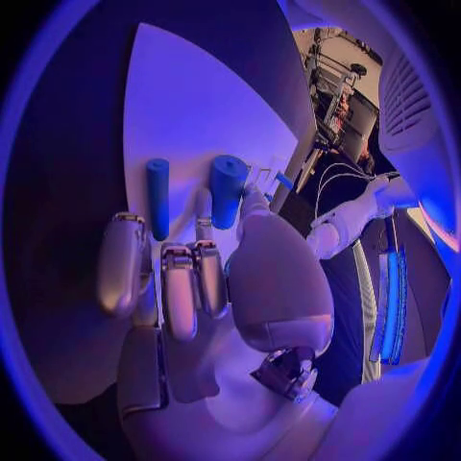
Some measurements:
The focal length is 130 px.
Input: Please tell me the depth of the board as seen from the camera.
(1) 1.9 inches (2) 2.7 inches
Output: 2
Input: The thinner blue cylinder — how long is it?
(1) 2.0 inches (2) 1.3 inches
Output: 1
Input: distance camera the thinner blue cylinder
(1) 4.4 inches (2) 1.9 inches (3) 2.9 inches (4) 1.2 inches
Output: 3
